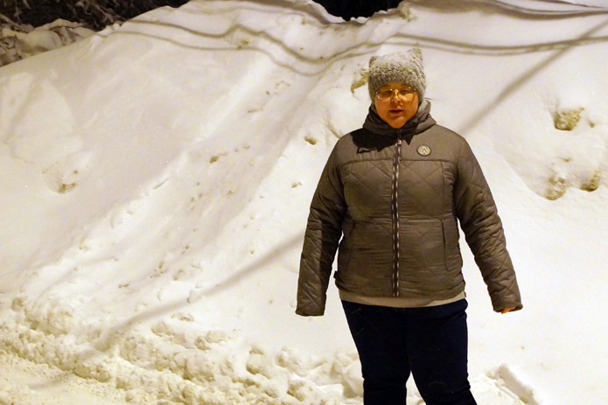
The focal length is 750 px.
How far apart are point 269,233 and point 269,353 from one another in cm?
77

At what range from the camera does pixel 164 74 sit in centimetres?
541

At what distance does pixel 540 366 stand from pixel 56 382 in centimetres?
213

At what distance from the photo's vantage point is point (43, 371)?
3.58 metres

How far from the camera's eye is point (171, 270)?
3925 millimetres

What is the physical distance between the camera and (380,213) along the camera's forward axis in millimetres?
2251

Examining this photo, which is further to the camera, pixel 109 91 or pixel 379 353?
pixel 109 91

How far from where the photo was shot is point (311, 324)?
3.27 m

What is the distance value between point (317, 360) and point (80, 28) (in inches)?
227

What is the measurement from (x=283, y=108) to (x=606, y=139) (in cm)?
197

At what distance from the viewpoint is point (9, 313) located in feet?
13.0

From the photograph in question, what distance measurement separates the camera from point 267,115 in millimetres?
4728

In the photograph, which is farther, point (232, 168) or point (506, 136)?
point (232, 168)

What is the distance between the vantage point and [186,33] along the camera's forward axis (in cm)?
573

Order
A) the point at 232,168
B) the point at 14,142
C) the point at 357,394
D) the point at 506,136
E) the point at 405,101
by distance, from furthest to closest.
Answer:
the point at 14,142 → the point at 232,168 → the point at 506,136 → the point at 357,394 → the point at 405,101

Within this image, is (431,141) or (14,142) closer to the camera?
(431,141)

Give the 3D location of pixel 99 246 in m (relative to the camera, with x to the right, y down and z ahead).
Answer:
(-1.18, 0.25, 4.32)

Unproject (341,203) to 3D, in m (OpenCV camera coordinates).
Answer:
(0.12, 0.00, 2.37)

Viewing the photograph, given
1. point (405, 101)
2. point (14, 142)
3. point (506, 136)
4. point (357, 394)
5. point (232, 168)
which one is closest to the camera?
point (405, 101)

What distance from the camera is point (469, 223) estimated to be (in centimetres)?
229

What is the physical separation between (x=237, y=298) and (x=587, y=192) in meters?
1.68

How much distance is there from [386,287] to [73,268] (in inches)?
97.2

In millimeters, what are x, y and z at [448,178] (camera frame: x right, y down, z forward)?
(428, -73, 2235)
